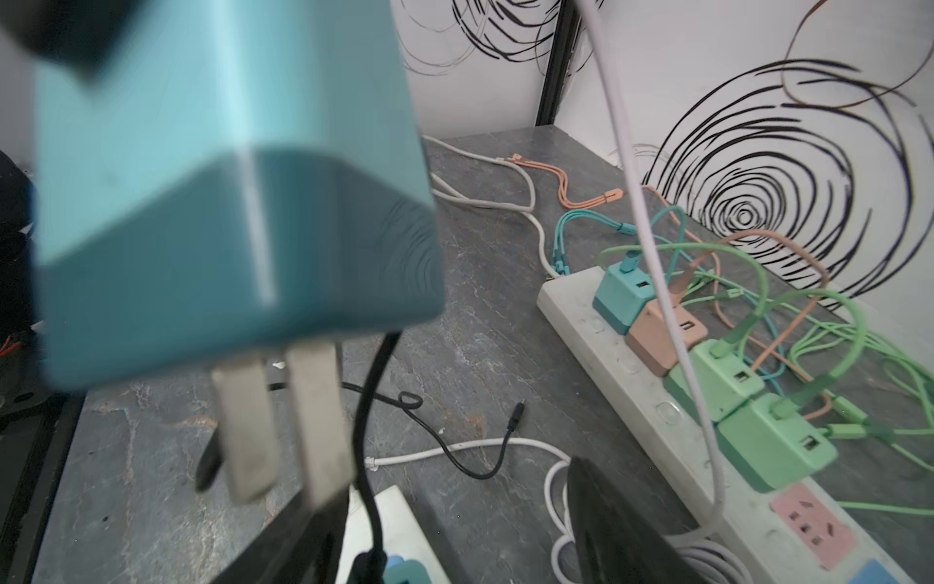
Which horizontal direction does the teal plug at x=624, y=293 take toward the free pink socket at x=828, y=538 in this image, right or left? right
Down or up in the picture: which way must the free pink socket go to end up at the teal plug? up
